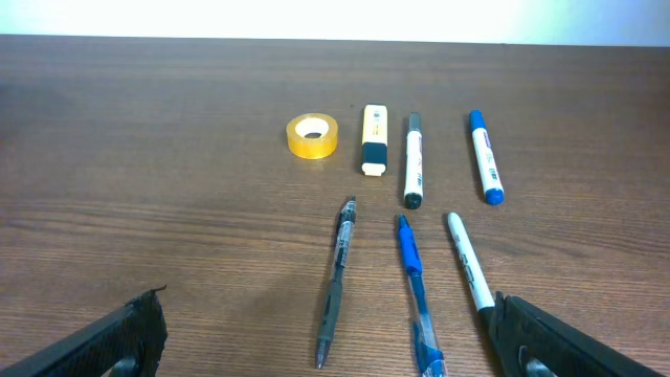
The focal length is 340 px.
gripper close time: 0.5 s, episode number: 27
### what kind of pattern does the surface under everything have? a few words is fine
dark brown wood grain

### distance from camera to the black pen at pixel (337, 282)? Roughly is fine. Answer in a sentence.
Measured from the camera, the black pen at pixel (337, 282) is 24 centimeters away.

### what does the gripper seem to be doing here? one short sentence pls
it seems to be handling pens and markers laid out on a table.

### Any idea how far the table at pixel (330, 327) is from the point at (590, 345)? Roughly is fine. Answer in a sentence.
The table at pixel (330, 327) and the point at (590, 345) are 17 centimeters apart.

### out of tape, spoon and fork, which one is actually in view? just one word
tape

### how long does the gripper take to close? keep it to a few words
0.5 s

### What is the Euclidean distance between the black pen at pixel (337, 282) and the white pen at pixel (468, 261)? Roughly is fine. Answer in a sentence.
From the black pen at pixel (337, 282) to the white pen at pixel (468, 261) it is 10 centimeters.

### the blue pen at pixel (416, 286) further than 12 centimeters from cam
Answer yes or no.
yes

